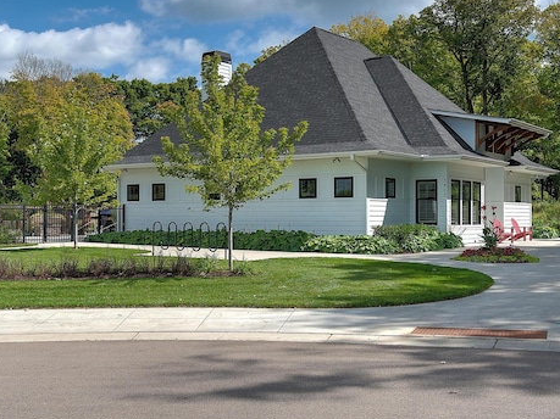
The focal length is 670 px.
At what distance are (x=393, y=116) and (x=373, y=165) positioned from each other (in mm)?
4818

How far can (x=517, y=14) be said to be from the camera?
42.5m

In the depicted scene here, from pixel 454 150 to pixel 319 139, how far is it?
16.8 feet

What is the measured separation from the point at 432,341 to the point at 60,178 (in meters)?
17.4

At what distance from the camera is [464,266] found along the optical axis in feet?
59.3

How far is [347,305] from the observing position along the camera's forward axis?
1170cm

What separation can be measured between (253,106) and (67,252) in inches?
372

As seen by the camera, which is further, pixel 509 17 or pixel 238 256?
pixel 509 17

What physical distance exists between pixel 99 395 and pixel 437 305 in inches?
272

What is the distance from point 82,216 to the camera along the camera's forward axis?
35.7 m

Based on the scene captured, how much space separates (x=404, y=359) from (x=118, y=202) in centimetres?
2454

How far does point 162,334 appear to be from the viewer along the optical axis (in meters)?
9.96

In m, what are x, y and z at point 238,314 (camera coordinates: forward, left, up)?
(11.12, 0.69, -1.76)

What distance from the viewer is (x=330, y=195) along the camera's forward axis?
24.7 meters

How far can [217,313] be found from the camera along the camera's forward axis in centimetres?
1121

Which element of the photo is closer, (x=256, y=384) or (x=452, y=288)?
(x=256, y=384)

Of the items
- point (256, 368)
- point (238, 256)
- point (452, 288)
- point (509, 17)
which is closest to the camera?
point (256, 368)

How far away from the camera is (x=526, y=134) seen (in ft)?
98.6

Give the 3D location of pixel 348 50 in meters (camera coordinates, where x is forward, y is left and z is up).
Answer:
(31.81, -3.26, 7.60)

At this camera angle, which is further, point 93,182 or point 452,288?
point 93,182

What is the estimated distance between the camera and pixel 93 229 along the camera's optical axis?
36453 millimetres

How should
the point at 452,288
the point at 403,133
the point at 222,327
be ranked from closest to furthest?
the point at 222,327
the point at 452,288
the point at 403,133

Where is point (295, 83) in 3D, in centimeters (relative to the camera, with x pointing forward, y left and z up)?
(2864, -68, 542)
